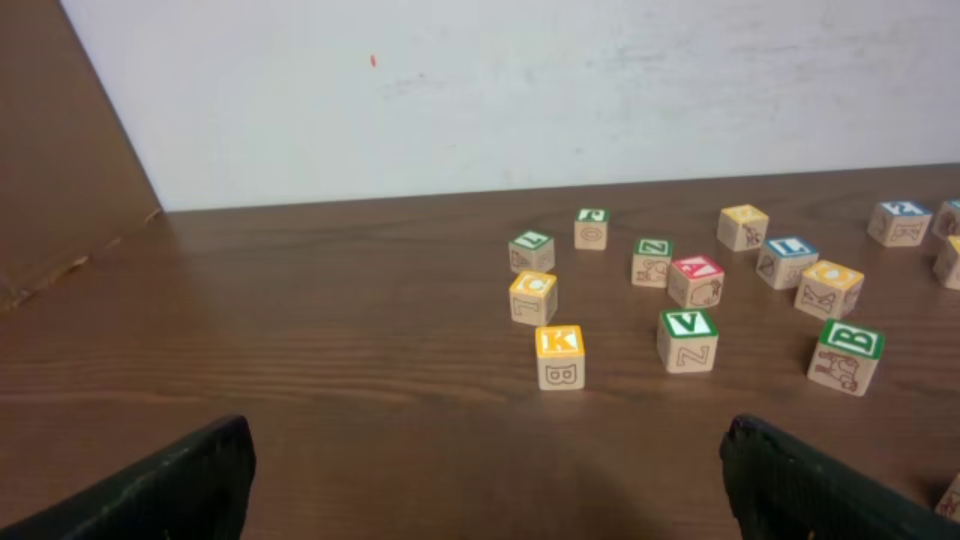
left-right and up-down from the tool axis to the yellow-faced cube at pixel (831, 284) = 0.243 m to the right and 0.084 m down
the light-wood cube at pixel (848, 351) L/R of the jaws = right
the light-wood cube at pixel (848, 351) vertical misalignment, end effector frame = 0.094 m down
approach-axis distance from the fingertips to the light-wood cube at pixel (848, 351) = 0.162 m
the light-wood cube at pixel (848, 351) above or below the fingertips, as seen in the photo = above
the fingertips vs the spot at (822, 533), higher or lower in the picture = higher
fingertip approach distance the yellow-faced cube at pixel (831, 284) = 0.229 m
